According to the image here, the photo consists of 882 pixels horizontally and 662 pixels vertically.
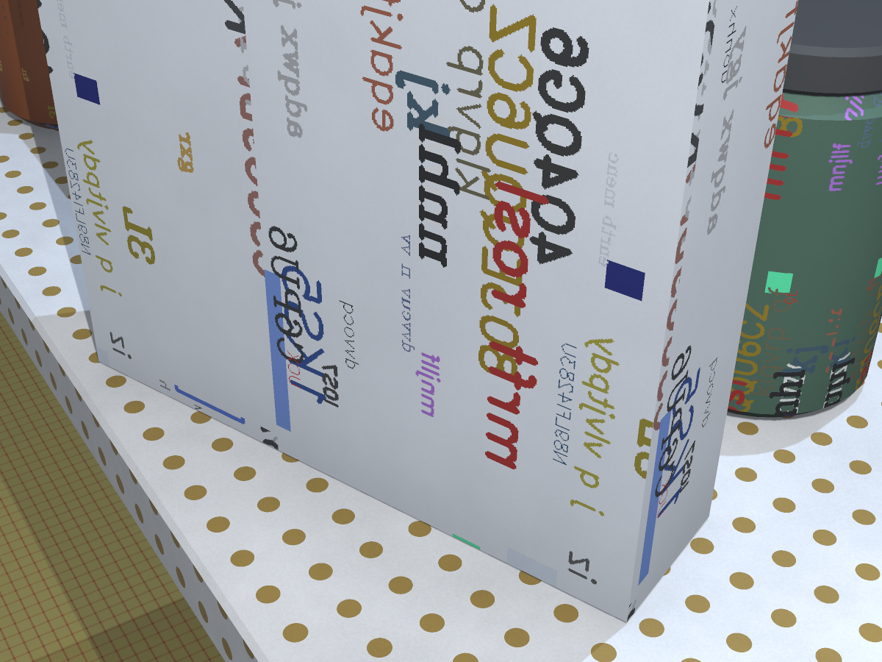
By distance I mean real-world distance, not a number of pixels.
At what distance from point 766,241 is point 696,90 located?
13.7 cm

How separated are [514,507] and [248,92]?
0.454 ft

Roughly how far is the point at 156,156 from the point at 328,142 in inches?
2.85

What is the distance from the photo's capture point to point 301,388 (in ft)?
1.328

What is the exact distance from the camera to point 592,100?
0.292 m

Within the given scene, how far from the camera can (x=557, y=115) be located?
29.9cm

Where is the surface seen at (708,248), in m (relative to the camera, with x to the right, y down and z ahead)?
(0.065, -0.020, 0.316)

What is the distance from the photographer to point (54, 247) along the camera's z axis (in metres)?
0.534

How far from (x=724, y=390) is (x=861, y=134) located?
0.086 m

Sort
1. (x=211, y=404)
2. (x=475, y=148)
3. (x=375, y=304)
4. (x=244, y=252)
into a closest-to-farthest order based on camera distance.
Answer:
(x=475, y=148), (x=375, y=304), (x=244, y=252), (x=211, y=404)

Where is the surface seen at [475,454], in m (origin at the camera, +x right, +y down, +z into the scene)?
(0.010, 0.035, 0.371)

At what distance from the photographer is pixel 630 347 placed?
319 millimetres

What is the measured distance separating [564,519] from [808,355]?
0.377 feet

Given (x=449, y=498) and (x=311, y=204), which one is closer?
(x=311, y=204)

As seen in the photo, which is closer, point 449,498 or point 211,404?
point 449,498

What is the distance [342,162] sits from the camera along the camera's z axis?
347 millimetres

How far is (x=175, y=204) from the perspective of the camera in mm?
398

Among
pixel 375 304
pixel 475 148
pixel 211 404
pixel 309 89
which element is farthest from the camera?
pixel 211 404

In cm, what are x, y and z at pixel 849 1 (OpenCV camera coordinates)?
(12.6, -10.1, 39.9)

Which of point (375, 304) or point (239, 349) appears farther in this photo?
point (239, 349)

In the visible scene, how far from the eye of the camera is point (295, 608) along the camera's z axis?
14.62 inches

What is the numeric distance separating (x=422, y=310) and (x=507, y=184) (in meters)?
0.053

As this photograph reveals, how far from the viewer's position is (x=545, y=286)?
1.069 ft
